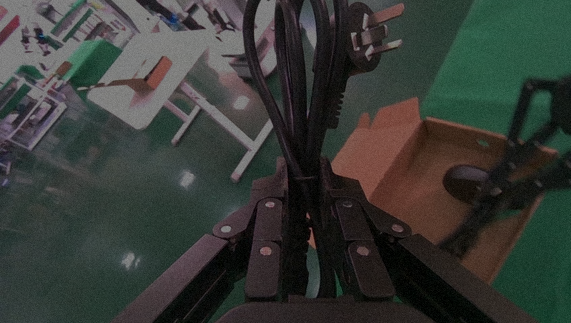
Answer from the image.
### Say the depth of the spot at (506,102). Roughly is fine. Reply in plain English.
The camera is separated from the spot at (506,102) by 50 cm.

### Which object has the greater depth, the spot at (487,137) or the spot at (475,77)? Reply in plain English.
As for the spot at (487,137) and the spot at (475,77), the farther away is the spot at (475,77).

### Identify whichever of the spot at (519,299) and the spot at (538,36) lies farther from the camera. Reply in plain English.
Between the spot at (519,299) and the spot at (538,36), the one lying at greater depth is the spot at (538,36).

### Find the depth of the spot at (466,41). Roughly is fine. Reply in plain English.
In camera coordinates, the spot at (466,41) has a depth of 59 cm.

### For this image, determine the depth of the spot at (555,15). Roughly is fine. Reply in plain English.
Judging by eye, the spot at (555,15) is 52 cm from the camera.

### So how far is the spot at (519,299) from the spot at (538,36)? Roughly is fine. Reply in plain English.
The Euclidean distance from the spot at (519,299) to the spot at (538,36) measures 46 cm.

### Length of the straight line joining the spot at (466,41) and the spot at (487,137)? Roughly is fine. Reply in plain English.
The distance from the spot at (466,41) to the spot at (487,137) is 27 cm.

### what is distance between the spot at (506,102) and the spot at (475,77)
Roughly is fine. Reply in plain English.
The distance from the spot at (506,102) to the spot at (475,77) is 8 cm.

